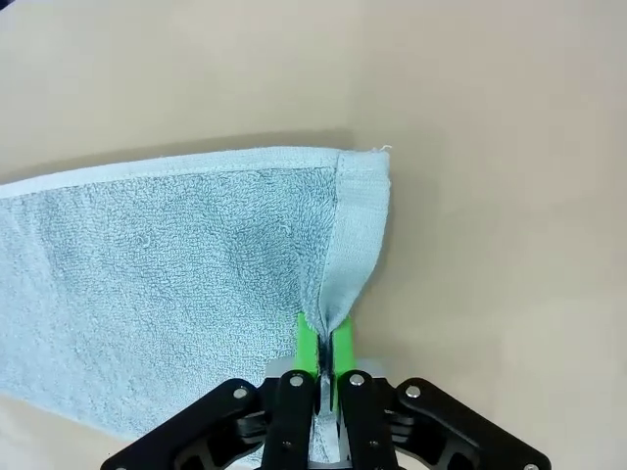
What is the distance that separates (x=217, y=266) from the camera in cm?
14.3

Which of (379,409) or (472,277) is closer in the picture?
(379,409)

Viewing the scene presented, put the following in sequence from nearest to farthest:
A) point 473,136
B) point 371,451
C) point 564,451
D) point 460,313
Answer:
point 371,451 → point 473,136 → point 460,313 → point 564,451

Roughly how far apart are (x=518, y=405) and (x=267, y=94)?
20.7 cm

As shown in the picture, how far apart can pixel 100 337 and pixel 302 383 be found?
0.426 feet

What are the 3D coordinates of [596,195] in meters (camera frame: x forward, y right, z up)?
(0.129, 0.132, 0.022)

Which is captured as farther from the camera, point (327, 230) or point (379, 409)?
point (327, 230)

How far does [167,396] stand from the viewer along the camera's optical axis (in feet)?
0.550

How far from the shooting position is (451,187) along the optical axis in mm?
137

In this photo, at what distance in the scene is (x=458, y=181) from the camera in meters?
0.136

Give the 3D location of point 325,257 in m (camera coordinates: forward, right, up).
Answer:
(0.132, 0.004, -0.005)

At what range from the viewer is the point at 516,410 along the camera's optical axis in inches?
6.57

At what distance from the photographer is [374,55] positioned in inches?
4.92

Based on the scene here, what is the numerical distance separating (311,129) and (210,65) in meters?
0.052

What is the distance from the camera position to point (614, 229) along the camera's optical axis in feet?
0.433

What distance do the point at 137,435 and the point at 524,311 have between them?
0.770ft

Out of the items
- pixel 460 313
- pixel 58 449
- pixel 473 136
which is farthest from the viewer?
pixel 58 449

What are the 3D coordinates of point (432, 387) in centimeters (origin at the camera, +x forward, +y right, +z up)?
(9.8, 3.5, -4.4)

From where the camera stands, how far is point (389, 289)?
0.499 feet

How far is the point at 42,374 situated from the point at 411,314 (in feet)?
0.797

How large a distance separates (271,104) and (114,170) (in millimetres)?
76

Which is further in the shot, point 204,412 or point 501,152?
point 501,152

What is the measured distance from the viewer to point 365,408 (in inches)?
3.46
